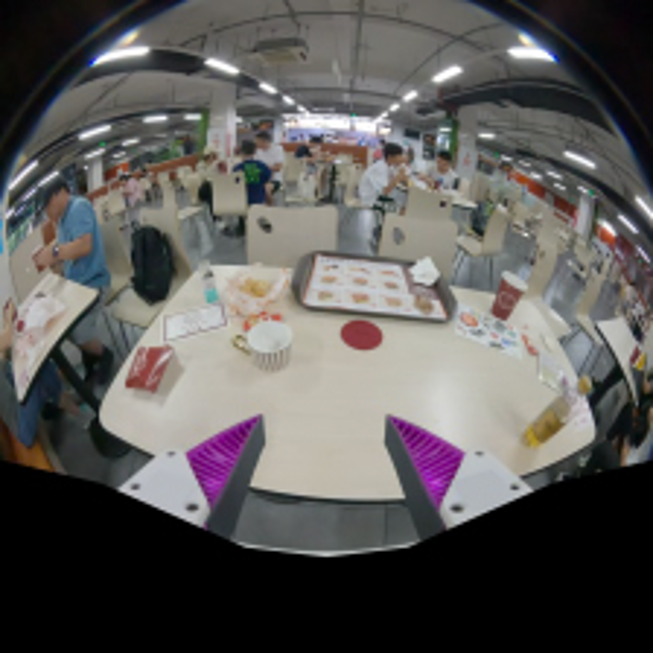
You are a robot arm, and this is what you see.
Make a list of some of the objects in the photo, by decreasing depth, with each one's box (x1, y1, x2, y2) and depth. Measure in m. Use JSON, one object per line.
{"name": "beige chair", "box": [286, 172, 318, 204], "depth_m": 2.515}
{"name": "beige chair", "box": [210, 172, 248, 216], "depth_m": 1.913}
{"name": "beige chair", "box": [458, 207, 510, 280], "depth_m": 1.749}
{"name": "beige chair", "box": [405, 187, 452, 222], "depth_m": 1.625}
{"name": "beige chair", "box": [114, 207, 192, 329], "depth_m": 1.044}
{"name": "black backpack", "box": [131, 227, 175, 303], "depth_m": 0.992}
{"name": "beige chair", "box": [248, 204, 338, 268], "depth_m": 0.914}
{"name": "beige chair", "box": [379, 213, 458, 280], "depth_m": 0.904}
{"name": "crumpled white napkin", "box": [408, 257, 440, 286], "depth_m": 0.720}
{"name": "brown serving tray", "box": [292, 251, 458, 324], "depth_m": 0.668}
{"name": "red paper cup", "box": [493, 271, 528, 321], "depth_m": 0.555}
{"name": "red round coaster", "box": [341, 321, 382, 350], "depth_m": 0.543}
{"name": "red fry box", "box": [125, 347, 175, 394], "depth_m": 0.380}

